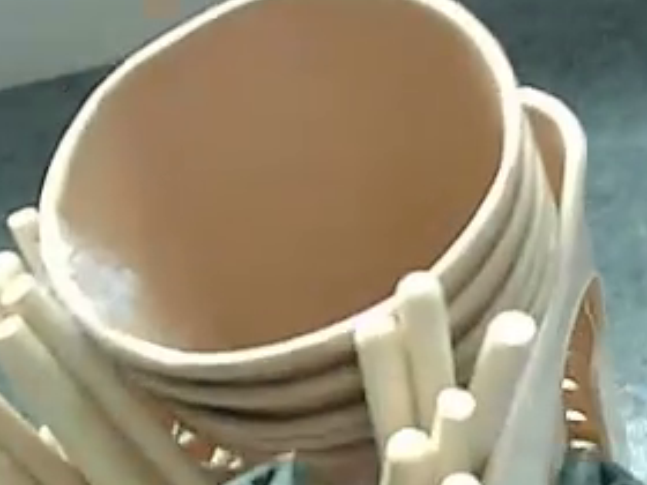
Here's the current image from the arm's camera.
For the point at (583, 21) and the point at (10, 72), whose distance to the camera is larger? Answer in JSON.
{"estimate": "point at (10, 72)"}
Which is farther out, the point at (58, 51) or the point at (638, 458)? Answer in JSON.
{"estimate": "point at (58, 51)"}
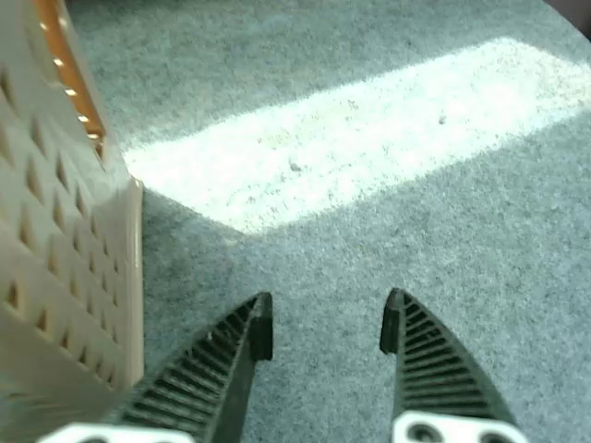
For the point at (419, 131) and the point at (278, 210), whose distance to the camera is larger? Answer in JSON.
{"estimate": "point at (419, 131)"}
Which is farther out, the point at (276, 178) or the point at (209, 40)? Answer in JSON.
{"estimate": "point at (209, 40)"}
